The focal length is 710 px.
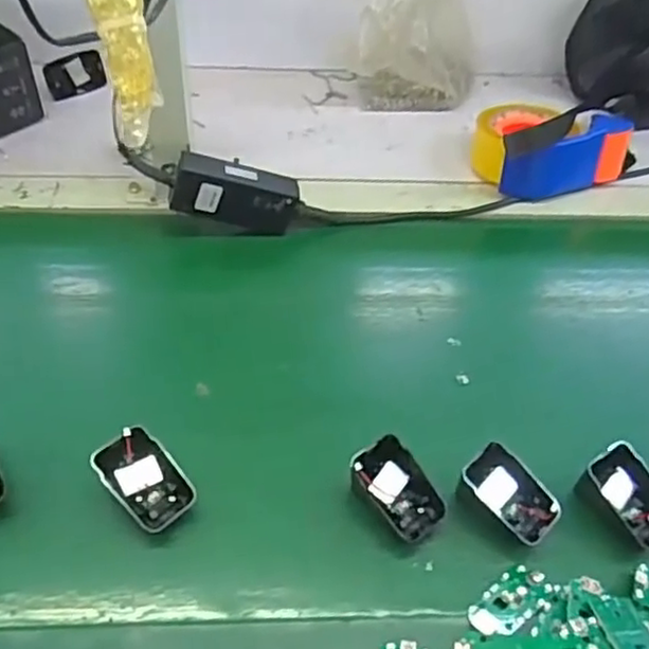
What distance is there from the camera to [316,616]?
0.457m

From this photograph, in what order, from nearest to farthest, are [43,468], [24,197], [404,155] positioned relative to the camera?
1. [43,468]
2. [24,197]
3. [404,155]

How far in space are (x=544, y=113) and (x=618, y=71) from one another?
0.179m

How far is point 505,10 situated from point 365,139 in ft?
0.825

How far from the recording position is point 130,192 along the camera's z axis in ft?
2.368

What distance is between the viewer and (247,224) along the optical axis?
681 millimetres

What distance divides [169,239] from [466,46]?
424mm

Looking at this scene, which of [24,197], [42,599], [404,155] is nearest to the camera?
[42,599]

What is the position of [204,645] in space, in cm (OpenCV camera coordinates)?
(-7.4, 19.8, 43.5)

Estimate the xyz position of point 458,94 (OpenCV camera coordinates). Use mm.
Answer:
(163, -279, 869)

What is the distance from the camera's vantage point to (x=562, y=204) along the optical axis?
748 mm

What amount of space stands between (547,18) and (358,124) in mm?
268

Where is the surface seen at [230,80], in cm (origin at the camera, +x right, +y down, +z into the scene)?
(-11.5, -29.8, 87.4)

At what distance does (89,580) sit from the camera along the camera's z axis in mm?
471

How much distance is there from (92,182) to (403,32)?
0.374 metres

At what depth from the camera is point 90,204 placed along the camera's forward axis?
2.344 ft

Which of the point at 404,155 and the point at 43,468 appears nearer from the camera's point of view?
the point at 43,468

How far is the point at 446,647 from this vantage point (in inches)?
17.12

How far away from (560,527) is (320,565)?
0.572ft

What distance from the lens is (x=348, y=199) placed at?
0.719 metres

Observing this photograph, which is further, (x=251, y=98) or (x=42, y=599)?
(x=251, y=98)

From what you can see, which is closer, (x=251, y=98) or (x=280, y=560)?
(x=280, y=560)

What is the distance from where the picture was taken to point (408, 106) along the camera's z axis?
0.865 m
